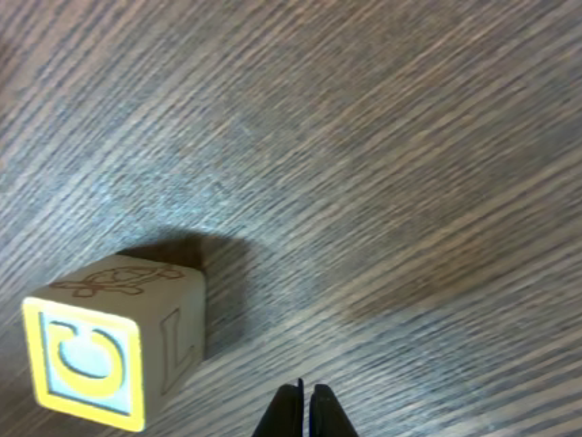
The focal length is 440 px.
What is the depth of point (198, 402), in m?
0.131
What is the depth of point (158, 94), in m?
0.105
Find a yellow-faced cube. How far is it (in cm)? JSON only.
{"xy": [114, 318], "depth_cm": 9.0}
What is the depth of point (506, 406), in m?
0.106
